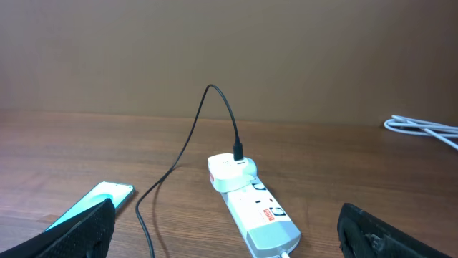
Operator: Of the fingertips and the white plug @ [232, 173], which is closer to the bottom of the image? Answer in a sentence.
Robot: The fingertips are nearer the bottom of the image than the white plug @ [232, 173].
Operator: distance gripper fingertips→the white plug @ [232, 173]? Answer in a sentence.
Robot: The straight-line distance between the gripper tips and the white plug @ [232, 173] is 0.243m.
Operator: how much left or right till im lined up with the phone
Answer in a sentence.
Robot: The side-to-side move that centers the gripper on the phone is 0.178m to the left.
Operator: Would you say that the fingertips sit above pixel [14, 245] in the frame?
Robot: Yes.
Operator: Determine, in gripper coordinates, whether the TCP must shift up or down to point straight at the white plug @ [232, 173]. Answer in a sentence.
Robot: To aim directly at the white plug @ [232, 173], the end effector must shift, in its own frame, down.
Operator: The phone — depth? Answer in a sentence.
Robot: The phone sits 0.372m from the camera.
